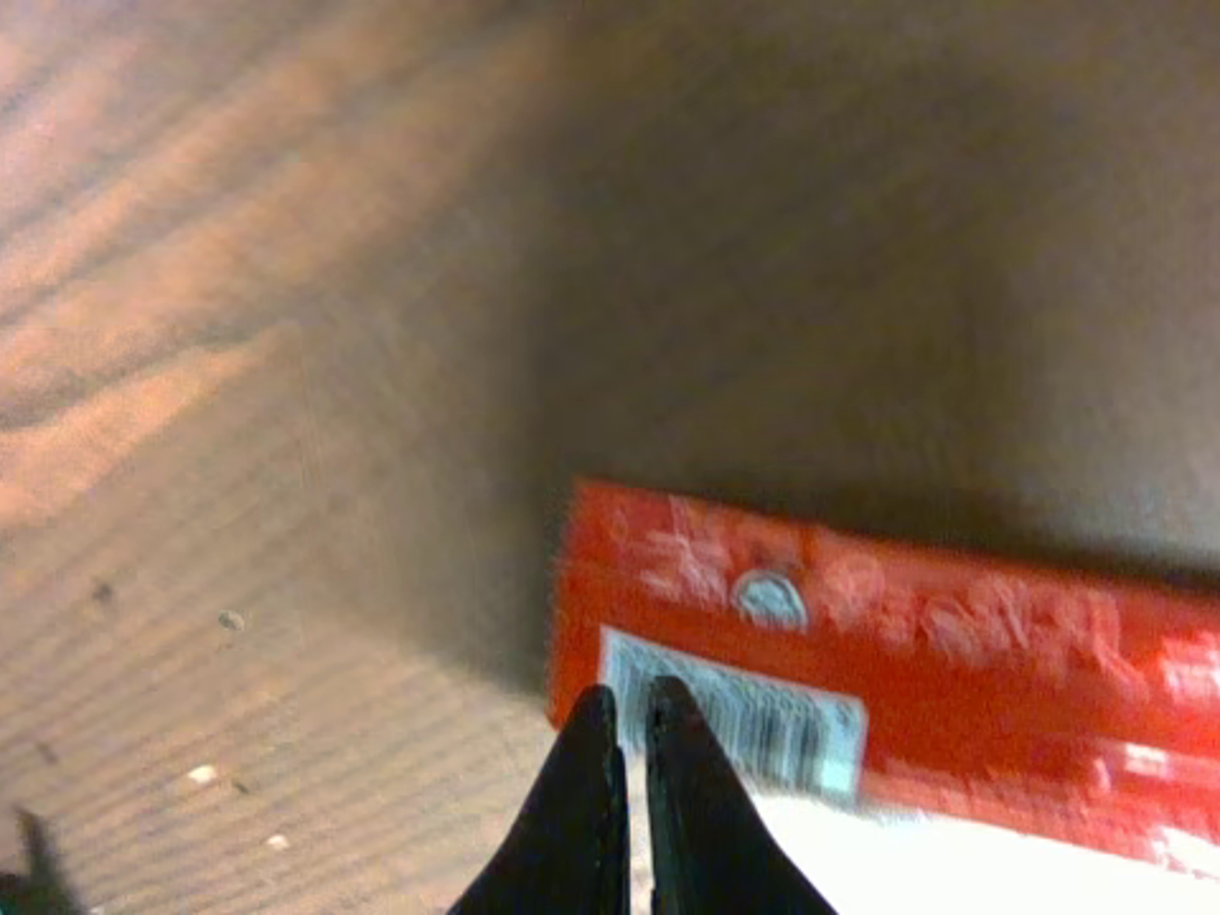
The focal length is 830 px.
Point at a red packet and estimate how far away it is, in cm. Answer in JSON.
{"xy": [1193, 733], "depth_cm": 7.6}
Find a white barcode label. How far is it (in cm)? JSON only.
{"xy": [791, 728], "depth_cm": 8.9}
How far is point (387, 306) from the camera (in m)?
0.12
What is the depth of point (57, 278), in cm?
13.6
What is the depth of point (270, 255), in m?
0.12
